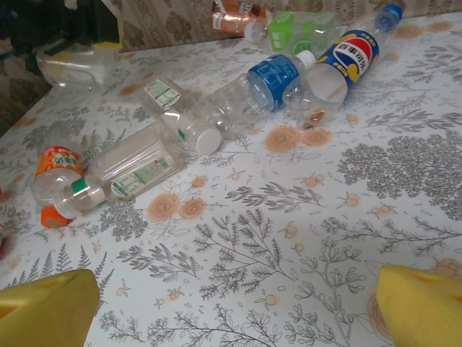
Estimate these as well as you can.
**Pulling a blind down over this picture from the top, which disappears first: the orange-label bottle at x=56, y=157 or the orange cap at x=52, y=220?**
The orange-label bottle.

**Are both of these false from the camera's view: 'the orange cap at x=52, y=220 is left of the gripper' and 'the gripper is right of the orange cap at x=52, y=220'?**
No.

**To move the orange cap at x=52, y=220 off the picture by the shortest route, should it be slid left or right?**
Left.

